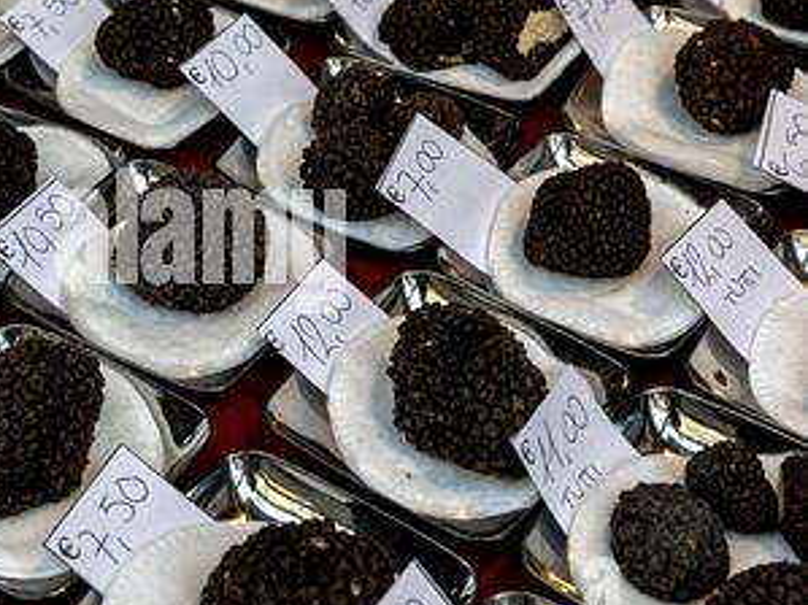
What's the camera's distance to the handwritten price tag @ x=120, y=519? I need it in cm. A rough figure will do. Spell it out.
Fifty-one centimetres
